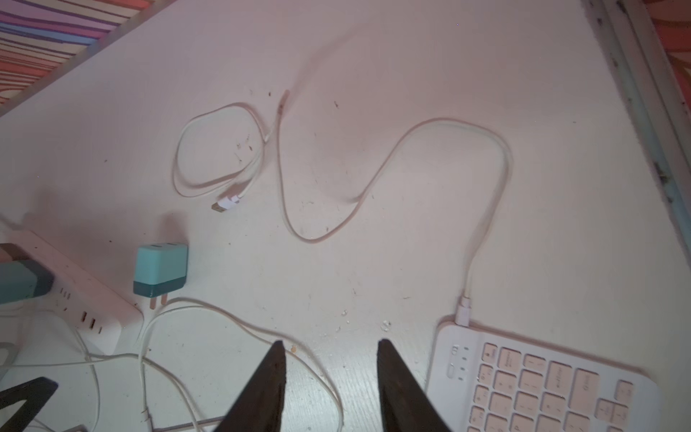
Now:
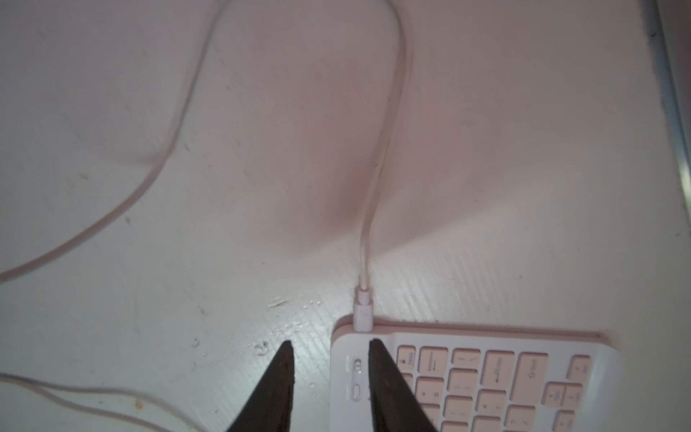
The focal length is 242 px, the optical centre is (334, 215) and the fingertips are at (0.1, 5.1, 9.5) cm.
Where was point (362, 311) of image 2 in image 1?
[463, 311]
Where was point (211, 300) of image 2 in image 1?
[363, 287]
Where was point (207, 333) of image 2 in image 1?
[354, 308]
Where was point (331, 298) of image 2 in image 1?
[441, 300]
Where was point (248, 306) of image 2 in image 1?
[385, 295]
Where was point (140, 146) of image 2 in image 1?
[347, 192]
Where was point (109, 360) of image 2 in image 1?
[285, 312]
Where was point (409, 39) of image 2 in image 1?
[510, 163]
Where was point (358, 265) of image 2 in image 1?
[463, 282]
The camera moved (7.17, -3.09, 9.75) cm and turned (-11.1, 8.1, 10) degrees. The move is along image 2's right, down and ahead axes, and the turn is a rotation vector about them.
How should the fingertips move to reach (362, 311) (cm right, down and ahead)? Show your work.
Same point in image 1: (463, 311)
Lens distortion: small
Without the rotation = (463, 311) rotated by (11.1, -8.1, -10) degrees = (426, 238)
Disparity in y = 238 − 311 = -73 px
Pixels from centre = 238 − 215 = 23 px
Depth = (focal length × move down − pixels from centre × move ahead) ÷ disparity = (242 × (-3.09) − 23 × 9.75) ÷ (-73) = (-747.78 − 224.25) ÷ (-73) = -972.03 ÷ (-73) = 13.3 cm
Right of the camera ≈ 1.5 cm
Down from the camera ≈ 4.9 cm
Offset = (right, down, depth) − fingertips = (1.5, 4.9, 13.3) − (0.1, 5.1, 9.5) = (1.4, -0.2, 3.8) cm
Between the fingers? no
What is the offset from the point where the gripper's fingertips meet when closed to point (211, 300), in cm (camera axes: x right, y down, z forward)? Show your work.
Same point in image 1: (363, 287)
Lens distortion: small
Without the rotation = (363, 287) rotated by (11.1, -8.1, -10) degrees = (336, 235)
Disparity in x = 336 − 211 = 125 px
Pixels from centre = 336 − 334 = 2 px
Depth = (focal length × move right − pixels from centre × move ahead) ÷ disparity = (242 × 7.17 − 2 × 9.75) ÷ 125 = (1735.14 − 19.5) ÷ 125 = 1715.64 ÷ 125 = 13.7 cm
Right of the camera ≈ -6.9 cm
Down from the camera ≈ 4.5 cm
Offset = (right, down, depth) − fingertips = (-6.9, 4.5, 13.7) − (0.1, 5.1, 9.5) = (-7.0, -0.6, 4.2) cm
Between the fingers? no
